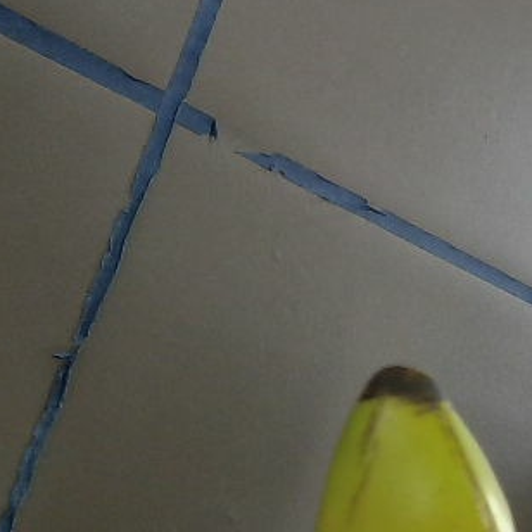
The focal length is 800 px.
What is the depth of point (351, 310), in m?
0.424
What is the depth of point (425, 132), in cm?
45.0
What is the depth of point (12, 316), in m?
0.307
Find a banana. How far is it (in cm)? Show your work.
Position in the image: (417, 527)
Opposite edges: (325, 490), (501, 490)
Span in pixels = 501 − 325 = 176 px
Physical span ≈ 3.2 cm
Depth = focal length × physical span ÷ span in pixels = 800 × 3.2 ÷ 176 = 14.5 cm
